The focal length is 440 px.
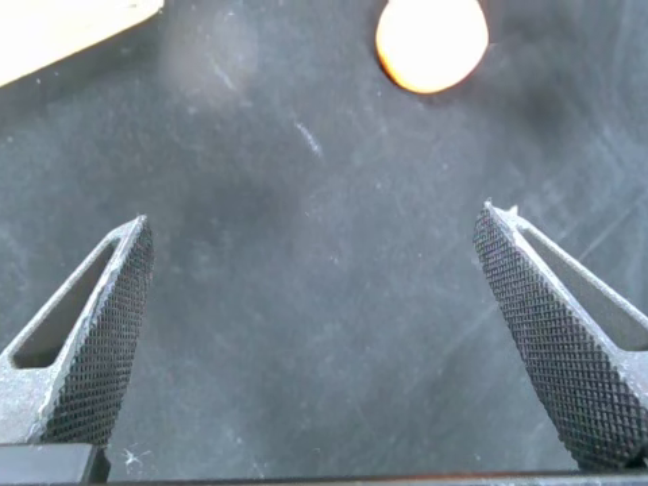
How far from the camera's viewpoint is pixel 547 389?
9.5 cm

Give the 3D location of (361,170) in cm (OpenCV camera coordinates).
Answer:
(2.4, -4.9, 30.0)

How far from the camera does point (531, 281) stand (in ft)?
0.318

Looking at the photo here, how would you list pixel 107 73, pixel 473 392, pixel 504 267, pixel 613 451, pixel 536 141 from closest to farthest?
pixel 613 451 → pixel 504 267 → pixel 107 73 → pixel 473 392 → pixel 536 141

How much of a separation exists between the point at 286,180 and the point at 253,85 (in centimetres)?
6.7

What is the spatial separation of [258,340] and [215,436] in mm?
57

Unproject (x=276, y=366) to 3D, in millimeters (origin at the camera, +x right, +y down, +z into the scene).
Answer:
(-29, 72, 254)

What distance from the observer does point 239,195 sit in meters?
0.265

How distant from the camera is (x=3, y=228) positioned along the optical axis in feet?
0.701

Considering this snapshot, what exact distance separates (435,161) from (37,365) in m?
0.295

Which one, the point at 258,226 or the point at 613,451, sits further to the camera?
the point at 258,226

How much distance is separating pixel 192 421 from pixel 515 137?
314 millimetres

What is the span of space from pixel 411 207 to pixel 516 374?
0.449ft

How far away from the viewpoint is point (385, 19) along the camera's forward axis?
30.5cm

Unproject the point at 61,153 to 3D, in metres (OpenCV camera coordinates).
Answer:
(-0.149, -0.051, 0.232)

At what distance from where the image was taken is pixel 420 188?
0.315m

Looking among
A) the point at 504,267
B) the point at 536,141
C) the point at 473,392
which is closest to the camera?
the point at 504,267

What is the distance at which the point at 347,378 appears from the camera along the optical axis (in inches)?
10.55

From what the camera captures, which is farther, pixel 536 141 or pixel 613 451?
pixel 536 141

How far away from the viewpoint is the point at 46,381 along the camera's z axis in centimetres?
6.9

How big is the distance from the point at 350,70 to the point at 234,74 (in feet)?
0.278

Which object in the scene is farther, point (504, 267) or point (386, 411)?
point (386, 411)

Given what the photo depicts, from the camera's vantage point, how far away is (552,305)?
0.090 metres
